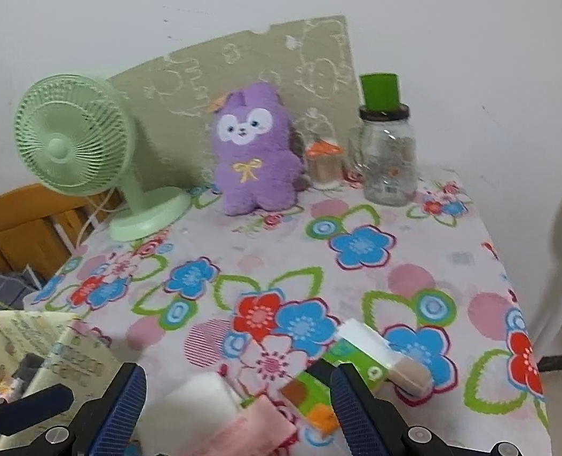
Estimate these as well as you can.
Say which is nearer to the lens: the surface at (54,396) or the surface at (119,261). surface at (54,396)
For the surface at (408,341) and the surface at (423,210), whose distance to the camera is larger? surface at (423,210)
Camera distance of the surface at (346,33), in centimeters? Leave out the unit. 47.0
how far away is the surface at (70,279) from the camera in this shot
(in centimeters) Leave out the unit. 47.8
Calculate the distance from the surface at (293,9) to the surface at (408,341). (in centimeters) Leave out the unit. 50.9
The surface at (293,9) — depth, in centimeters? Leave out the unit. 46.0
